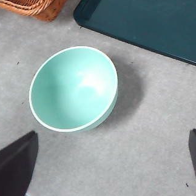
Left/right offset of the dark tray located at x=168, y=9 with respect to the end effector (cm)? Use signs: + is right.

8.7

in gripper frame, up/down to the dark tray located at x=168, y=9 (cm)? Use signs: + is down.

-0.9

